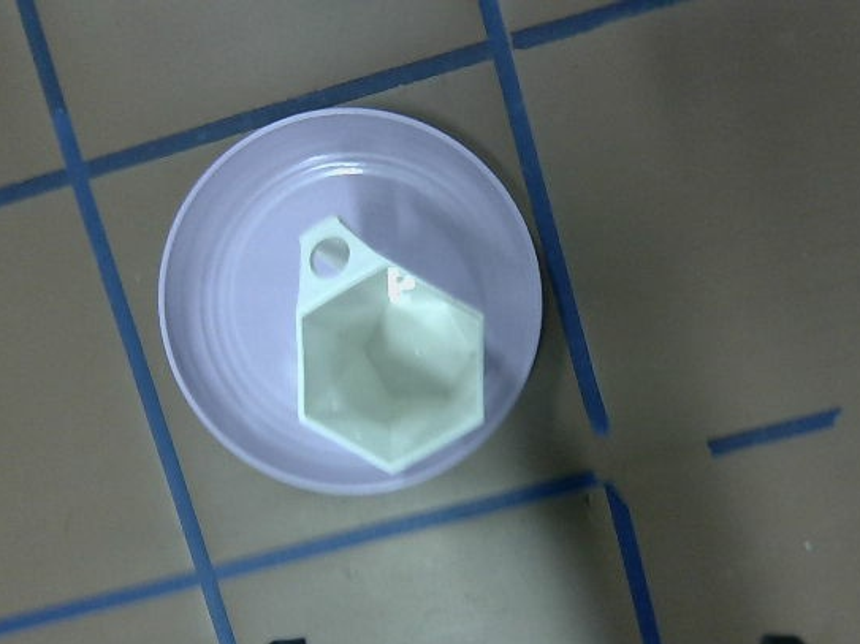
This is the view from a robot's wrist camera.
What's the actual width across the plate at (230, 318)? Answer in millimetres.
It measures about 214 mm.
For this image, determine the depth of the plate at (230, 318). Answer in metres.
I'd say 0.426 m.
